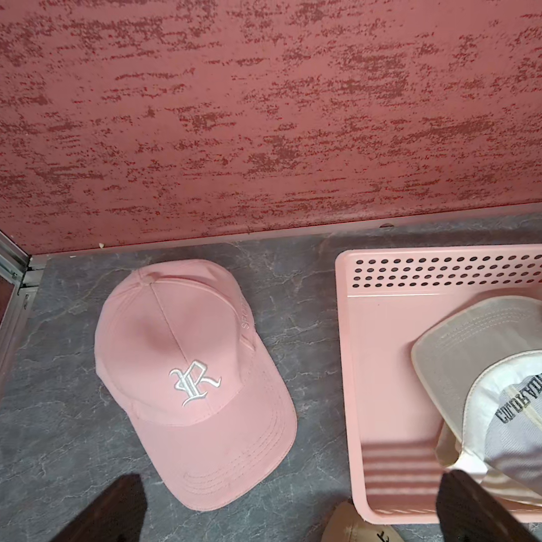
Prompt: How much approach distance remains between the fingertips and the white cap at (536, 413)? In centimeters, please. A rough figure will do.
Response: About 21 cm, forward only.

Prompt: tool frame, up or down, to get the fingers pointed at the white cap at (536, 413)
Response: Go down.

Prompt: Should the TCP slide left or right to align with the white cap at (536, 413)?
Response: From what I can see, right.

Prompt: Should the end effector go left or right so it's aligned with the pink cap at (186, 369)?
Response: Pretty sure it's left.

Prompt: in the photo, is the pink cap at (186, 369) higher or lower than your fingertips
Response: In the photo, the pink cap at (186, 369) appears higher than the fingertips.

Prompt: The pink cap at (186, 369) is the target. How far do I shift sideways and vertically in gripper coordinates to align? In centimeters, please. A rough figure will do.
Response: Go 10 cm to the left and 12 cm down.

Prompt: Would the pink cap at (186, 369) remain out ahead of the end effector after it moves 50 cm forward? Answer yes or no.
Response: no

